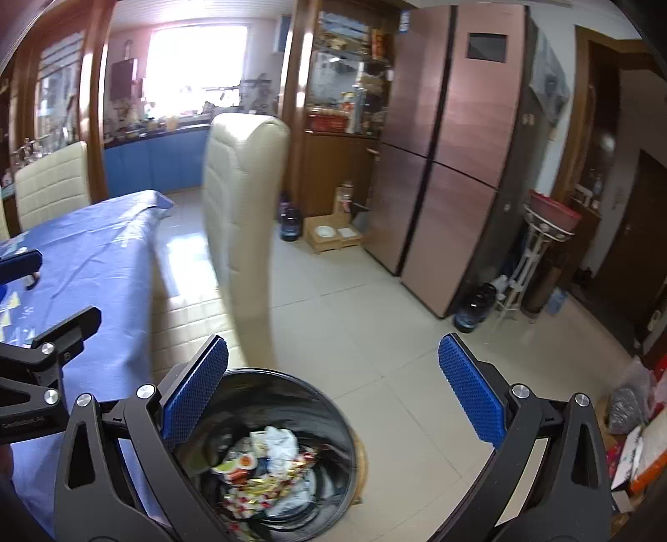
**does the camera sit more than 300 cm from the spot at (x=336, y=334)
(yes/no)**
No

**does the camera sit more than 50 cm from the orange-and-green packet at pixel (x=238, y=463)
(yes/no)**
No

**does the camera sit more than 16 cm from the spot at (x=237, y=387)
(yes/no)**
Yes

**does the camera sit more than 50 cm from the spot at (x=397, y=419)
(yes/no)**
Yes

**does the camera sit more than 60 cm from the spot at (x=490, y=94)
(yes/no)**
Yes

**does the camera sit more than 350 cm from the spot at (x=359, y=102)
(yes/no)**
No

